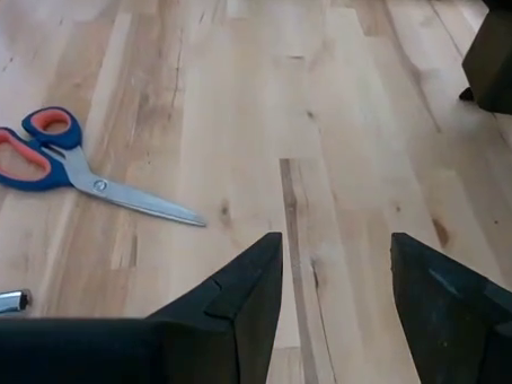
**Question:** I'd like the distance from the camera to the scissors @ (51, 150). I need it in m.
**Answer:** 0.307

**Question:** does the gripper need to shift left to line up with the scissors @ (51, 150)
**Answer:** Yes.

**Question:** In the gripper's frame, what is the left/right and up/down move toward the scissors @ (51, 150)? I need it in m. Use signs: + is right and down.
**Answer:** -0.224, 0.027

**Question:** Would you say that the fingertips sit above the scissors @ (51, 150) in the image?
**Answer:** No.

